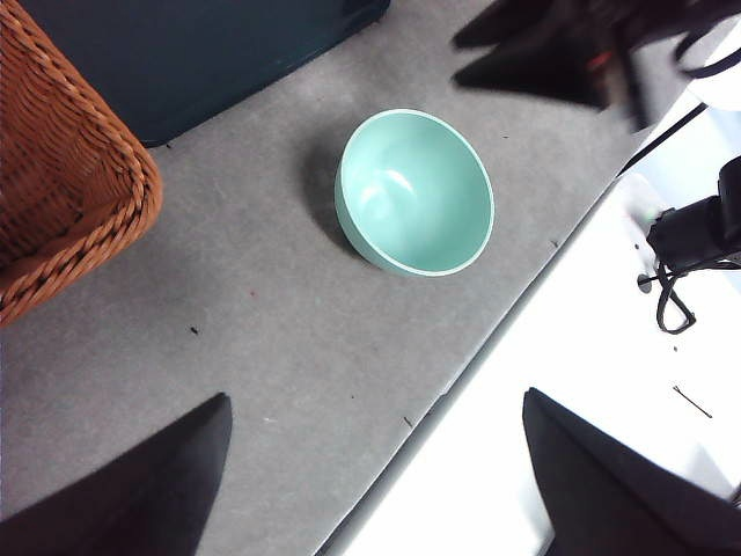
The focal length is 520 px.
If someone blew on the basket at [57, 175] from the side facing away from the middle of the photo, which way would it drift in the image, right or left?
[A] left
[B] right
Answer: [B] right
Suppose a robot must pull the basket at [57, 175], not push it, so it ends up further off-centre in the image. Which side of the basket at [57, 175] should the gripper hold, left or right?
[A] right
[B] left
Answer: [B] left
